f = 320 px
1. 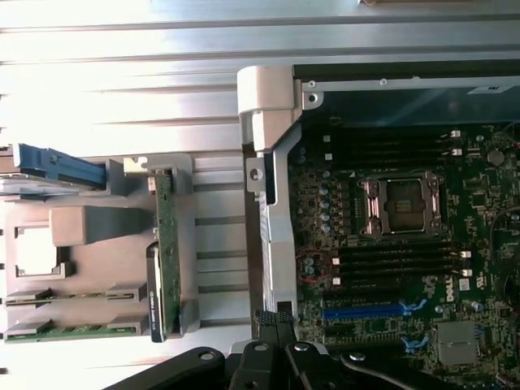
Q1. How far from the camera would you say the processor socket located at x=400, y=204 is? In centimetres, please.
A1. 36.5 centimetres

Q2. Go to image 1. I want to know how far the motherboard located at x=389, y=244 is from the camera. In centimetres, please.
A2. 36.4 centimetres

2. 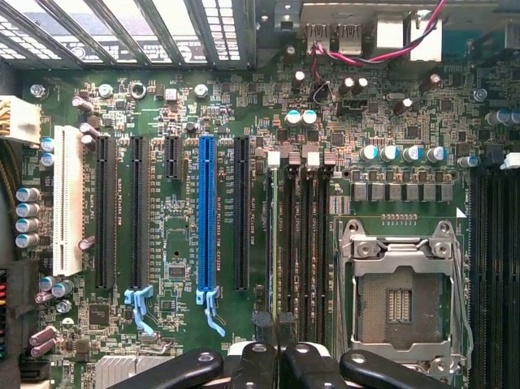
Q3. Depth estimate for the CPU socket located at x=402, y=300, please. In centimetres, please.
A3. 19.5 centimetres

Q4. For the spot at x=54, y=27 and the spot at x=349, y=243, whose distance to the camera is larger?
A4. The spot at x=349, y=243

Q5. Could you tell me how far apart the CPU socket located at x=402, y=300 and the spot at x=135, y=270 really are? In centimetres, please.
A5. 16.2 centimetres

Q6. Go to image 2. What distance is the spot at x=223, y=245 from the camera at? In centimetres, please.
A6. 19.7 centimetres

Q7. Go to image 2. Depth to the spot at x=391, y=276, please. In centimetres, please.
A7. 19.4 centimetres

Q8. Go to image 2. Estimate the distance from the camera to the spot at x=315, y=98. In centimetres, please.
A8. 19.4 centimetres

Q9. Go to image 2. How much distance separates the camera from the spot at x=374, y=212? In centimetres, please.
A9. 19.7 centimetres

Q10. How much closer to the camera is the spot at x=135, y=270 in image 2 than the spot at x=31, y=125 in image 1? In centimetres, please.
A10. 18.9 centimetres

